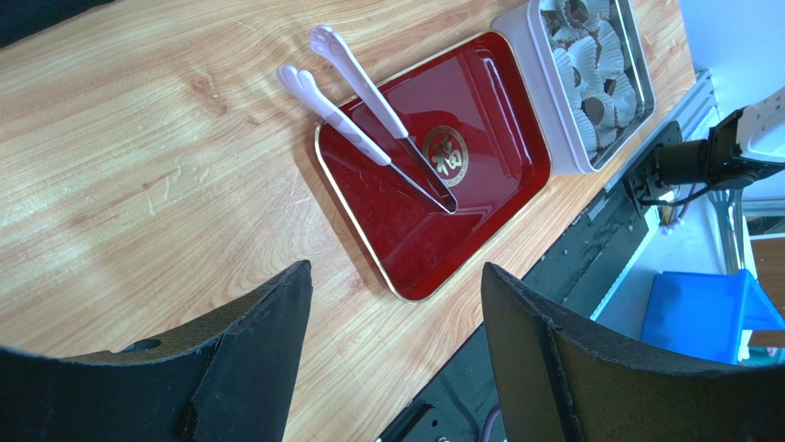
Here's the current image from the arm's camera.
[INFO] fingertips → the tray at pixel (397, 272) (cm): 18
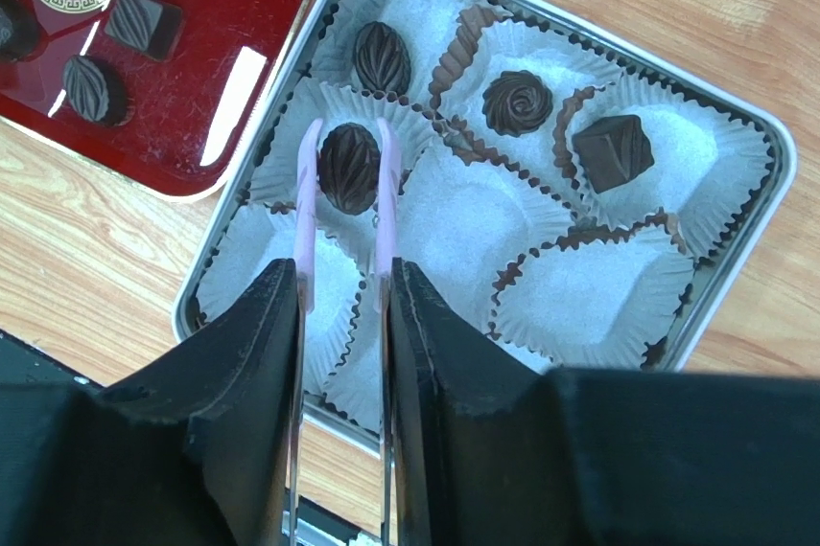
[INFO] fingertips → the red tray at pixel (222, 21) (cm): 18
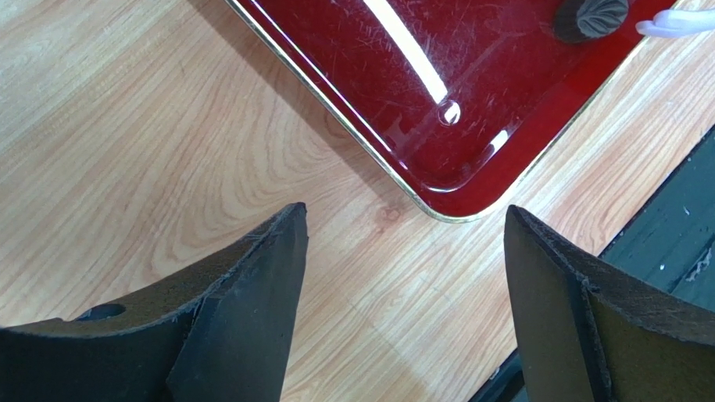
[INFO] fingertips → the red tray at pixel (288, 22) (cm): 9
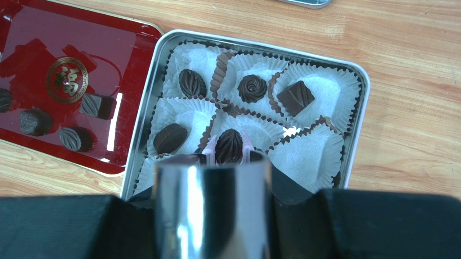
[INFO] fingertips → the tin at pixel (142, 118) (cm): 10
